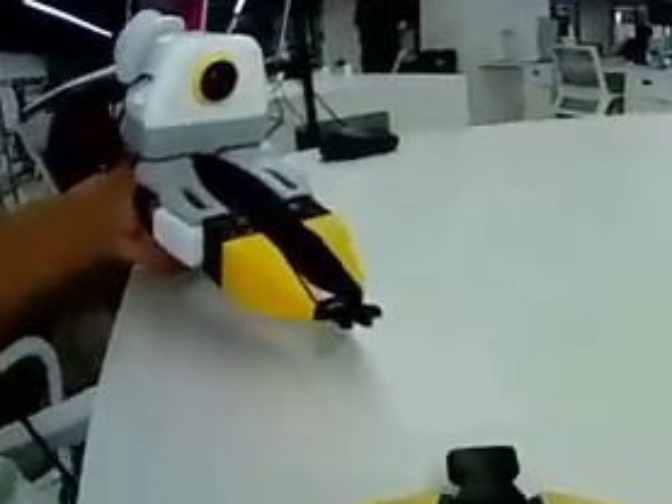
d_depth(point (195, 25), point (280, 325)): 509 millimetres
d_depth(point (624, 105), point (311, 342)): 2526 millimetres
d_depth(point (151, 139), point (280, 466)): 88 millimetres
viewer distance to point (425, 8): 4867 millimetres
